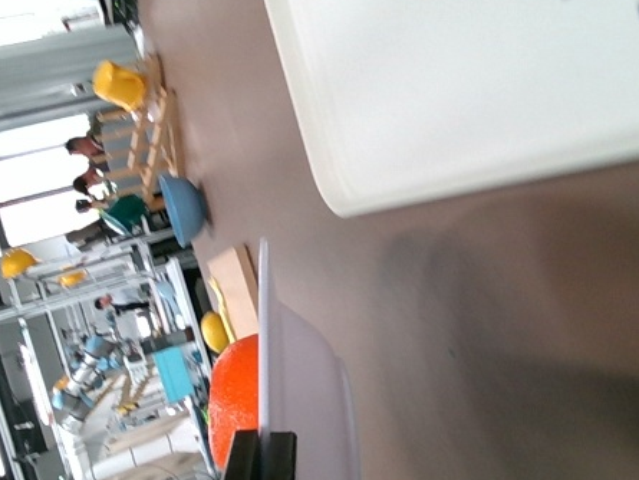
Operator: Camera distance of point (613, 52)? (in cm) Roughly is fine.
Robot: 17 cm
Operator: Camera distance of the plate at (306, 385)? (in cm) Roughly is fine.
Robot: 19 cm
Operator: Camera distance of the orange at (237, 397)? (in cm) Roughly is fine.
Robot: 22 cm
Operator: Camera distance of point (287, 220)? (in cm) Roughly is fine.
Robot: 55 cm
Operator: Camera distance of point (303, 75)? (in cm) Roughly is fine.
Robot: 39 cm
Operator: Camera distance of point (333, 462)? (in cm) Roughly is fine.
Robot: 18 cm
